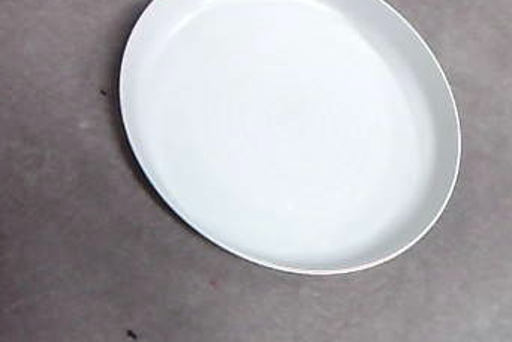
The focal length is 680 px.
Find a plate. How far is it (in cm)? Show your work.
Position in the image: (190, 30)
Opposite edges: (145, 7), (433, 224)
Size in pixels = √((433 − 145)² + (224 − 7)²) = 361 px
Actual size ≈ 18.8 cm
Depth = focal length × actual size / size in pixels = 680 × 18.8 / 361 = 35.4 cm
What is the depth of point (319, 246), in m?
0.350
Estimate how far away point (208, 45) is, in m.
0.368
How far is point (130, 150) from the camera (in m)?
0.336
